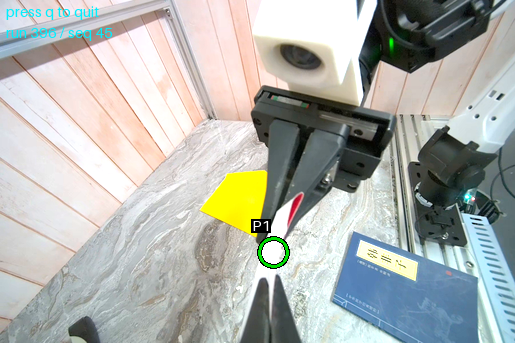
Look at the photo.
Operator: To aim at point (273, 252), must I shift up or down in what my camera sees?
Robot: up
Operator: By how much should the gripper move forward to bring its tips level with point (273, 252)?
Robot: 10mm
